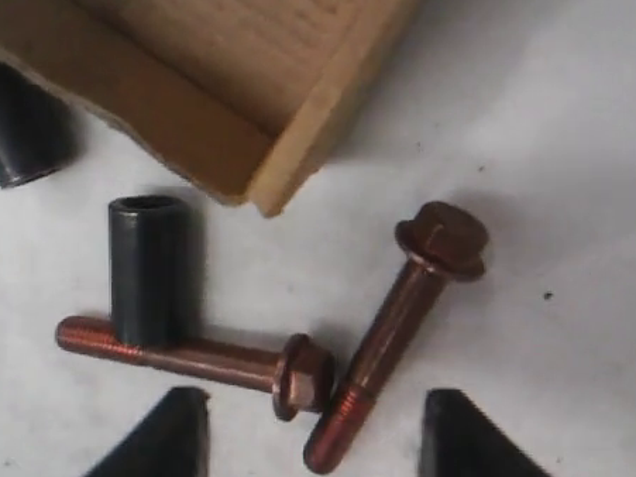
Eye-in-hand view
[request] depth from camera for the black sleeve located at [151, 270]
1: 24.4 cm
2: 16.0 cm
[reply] 2
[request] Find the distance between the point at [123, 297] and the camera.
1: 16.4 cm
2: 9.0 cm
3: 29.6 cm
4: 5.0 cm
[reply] 1
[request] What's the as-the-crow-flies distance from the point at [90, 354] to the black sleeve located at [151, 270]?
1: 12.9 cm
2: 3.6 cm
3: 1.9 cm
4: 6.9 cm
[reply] 2
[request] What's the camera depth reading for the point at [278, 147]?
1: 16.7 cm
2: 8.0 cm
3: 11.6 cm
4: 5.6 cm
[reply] 3
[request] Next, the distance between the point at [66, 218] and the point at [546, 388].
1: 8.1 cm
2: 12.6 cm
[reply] 2
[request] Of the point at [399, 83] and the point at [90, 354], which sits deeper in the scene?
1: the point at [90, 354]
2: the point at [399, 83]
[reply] 1
